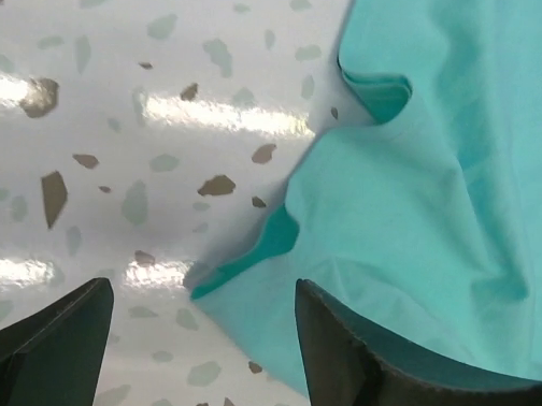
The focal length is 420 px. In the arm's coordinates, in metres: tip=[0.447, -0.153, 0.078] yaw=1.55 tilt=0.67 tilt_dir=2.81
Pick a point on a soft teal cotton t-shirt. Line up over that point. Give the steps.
Soft teal cotton t-shirt: at (423, 216)
Where the gripper would land: (176, 240)
Gap right in the image: about 0.147 m
Gap up in the image: about 0.006 m
Image right, in the arm's axes = (cos(yaw), sin(yaw)) = (cos(1.55), sin(1.55)) = (0.021, 1.000)
Image up, in the arm's axes = (-sin(yaw), cos(yaw)) = (-1.000, 0.021)
Move = gap right * image right + gap up * image up = 0.147 * (0.021, 1.000) + 0.006 * (-1.000, 0.021) = (-0.003, 0.147) m
Goal = tip + move = (0.447, -0.153) + (-0.003, 0.147) = (0.444, -0.006) m
Length of the move = sqrt((-0.003)^2 + 0.147^2) = 0.147 m
Already lined up (within 0.02 m)? 0.147 >= 0.02, so no
